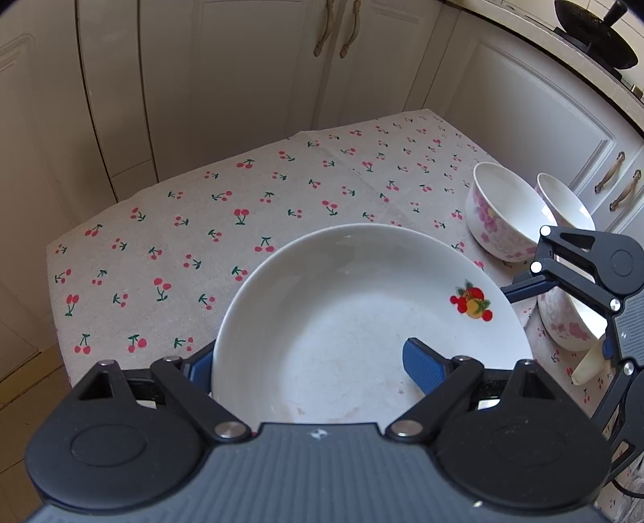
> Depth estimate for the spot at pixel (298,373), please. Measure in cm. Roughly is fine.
About 14 centimeters.
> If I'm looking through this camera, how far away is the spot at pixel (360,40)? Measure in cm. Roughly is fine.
About 50 centimeters.
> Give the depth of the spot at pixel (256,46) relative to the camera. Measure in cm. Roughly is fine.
About 39 centimeters.
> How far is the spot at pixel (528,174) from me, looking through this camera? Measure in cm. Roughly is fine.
About 63 centimeters.
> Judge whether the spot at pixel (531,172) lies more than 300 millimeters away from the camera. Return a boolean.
True
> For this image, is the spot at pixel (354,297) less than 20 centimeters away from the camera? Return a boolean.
True
